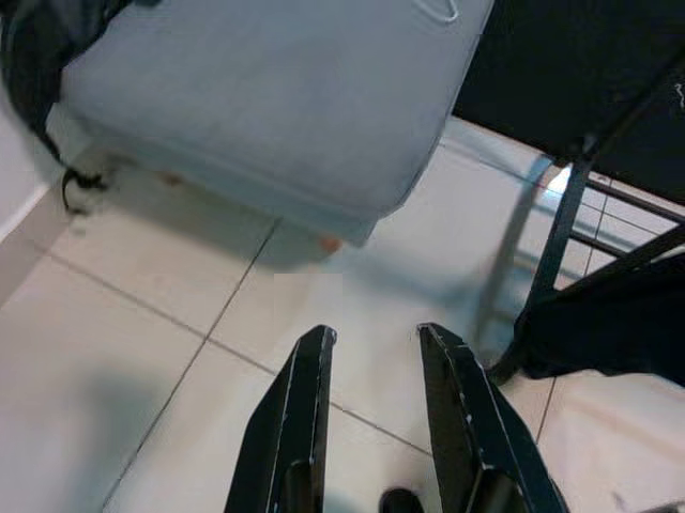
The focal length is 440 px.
**Question:** what is distance of the tiled floor @ x=161, y=354 to the camera
**Answer:** ~74.1 cm

**Question:** Could you estimate how far the point at x=253, y=129 is from the camera?
**Answer:** ~48.2 cm

**Question:** Looking at this photo, what's the depth of the point at x=319, y=16?
**Answer:** ~53.9 cm

**Question:** Could you check if the point at x=439, y=41 is closer to the camera than 130 cm?
**Answer:** yep

